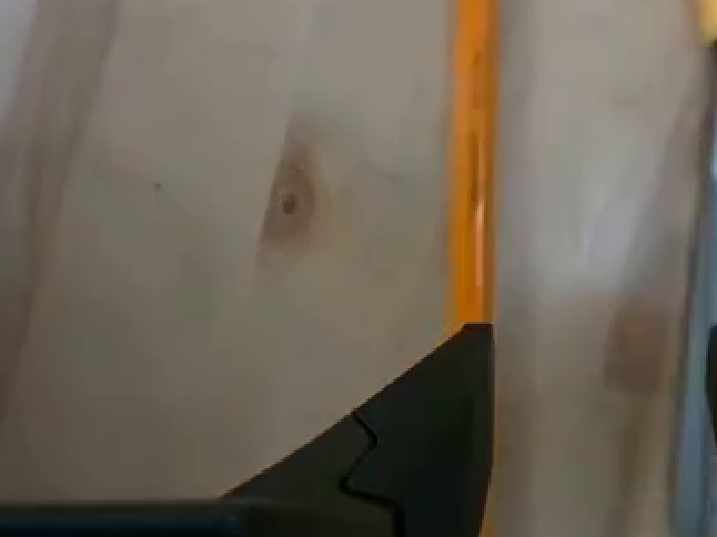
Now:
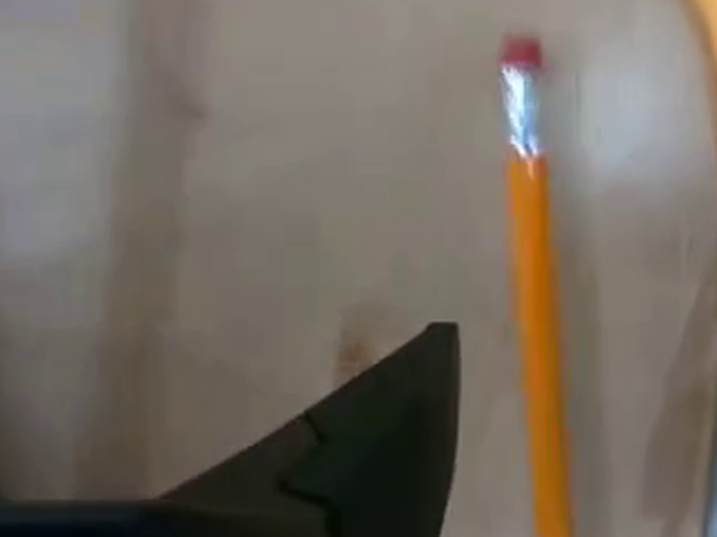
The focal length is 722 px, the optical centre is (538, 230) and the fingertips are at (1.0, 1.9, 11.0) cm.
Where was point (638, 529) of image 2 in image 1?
[600, 400]
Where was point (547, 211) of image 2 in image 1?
out of view
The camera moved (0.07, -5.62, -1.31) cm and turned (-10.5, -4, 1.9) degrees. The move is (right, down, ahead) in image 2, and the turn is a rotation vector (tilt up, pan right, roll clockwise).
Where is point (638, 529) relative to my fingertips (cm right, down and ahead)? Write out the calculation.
In image 1: (600, 400)
Lens distortion: small
Corrected for the turn = (600, 400) rotated by (10.5, 4, -1.9) degrees = (652, 263)
Disparity in y = 263 − 529 = -266 px
Pixels from centre = 263 − 230 = 33 px
Depth = (focal length × move down − pixels from centre × move ahead) ÷ disparity = (722 × (-5.62) − 33 × (-1.31)) ÷ (-266) = (-4057.64 − (-43.23)) ÷ (-266) = -4014.41 ÷ (-266) = 15.1 cm
Right of the camera = (x − centre x) × depth ÷ focal length = (638 − 538) × 15.1 ÷ 722 = 2.1 cm
Down from the camera = (y − centre y) × depth ÷ focal length = (529 − 230) × 15.1 ÷ 722 = 6.3 cm
From the fingertips = (right, down, depth) − fingertips = (2.1, 6.3, 15.1) − (1.0, 1.9, 11.0) = (1.1, 4.4, 4.1) cm
Would closing now pinch that exact spot? no
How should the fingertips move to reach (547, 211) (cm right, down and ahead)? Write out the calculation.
In image 1: out of view, so can't triangulate
Depth ≈ 13.3 cm
Right of the camera = (x − centre x) × depth ÷ focal length = (547 − 538) × 13.3 ÷ 722 = 0.2 cm
Down from the camera = (y − centre y) × depth ÷ focal length = (211 − 230) × 13.3 ÷ 722 = -0.4 cm
From the fingertips = (right, down, depth) − fingertips = (0.2, -0.4, 13.3) − (1.0, 1.9, 11.0) = (-0.8, -2.3, 2.3) cm
Would closing now pinch that exact spot? no
